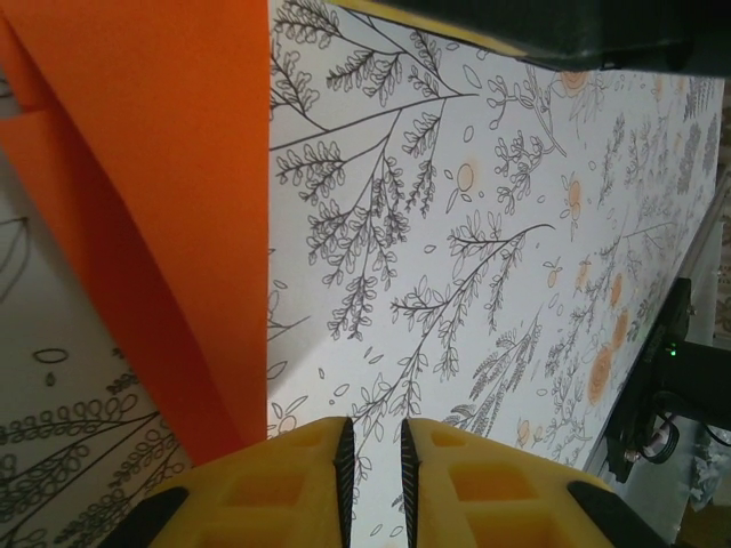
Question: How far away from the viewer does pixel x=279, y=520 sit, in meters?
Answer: 0.057m

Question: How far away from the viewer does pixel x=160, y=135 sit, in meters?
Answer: 0.074m

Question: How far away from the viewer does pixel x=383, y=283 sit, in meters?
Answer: 0.125m

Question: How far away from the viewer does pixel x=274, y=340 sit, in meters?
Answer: 0.102m

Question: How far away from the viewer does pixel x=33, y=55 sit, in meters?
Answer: 0.061m

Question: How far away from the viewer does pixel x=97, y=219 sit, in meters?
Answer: 0.070m

